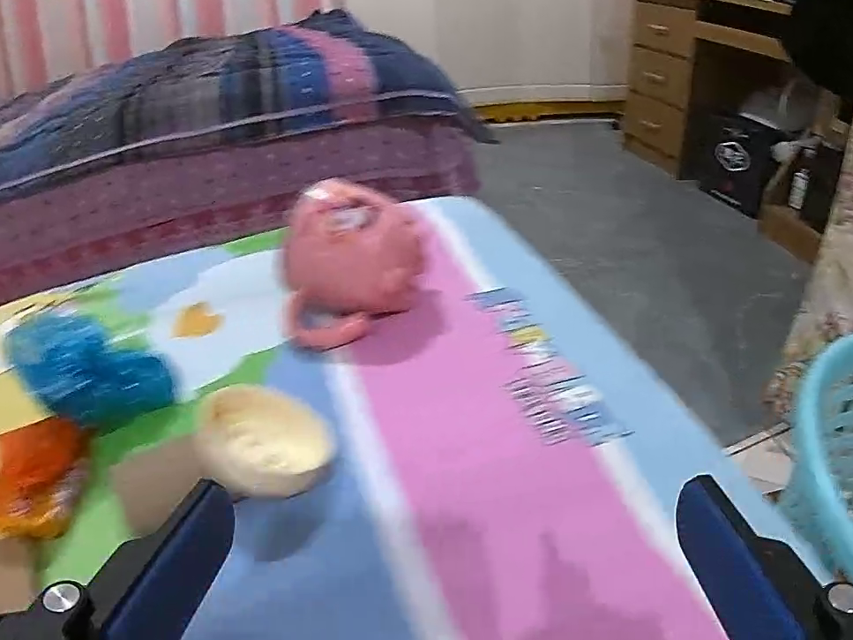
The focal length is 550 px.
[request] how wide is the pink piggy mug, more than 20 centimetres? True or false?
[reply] False.
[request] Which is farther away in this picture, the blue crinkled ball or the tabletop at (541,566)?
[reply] The blue crinkled ball.
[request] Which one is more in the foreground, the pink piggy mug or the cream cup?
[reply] The cream cup.
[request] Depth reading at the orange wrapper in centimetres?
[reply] Roughly 20.7 centimetres.
